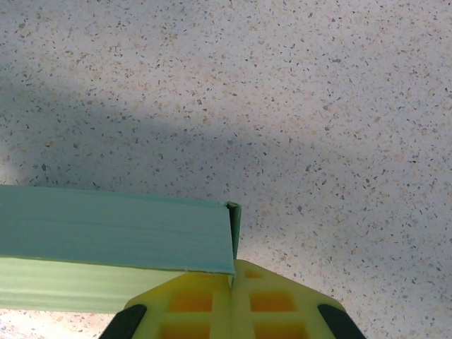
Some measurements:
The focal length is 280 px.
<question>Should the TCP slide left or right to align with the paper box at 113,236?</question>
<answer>left</answer>
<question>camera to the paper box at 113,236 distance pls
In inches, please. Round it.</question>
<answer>roughly 3 inches</answer>
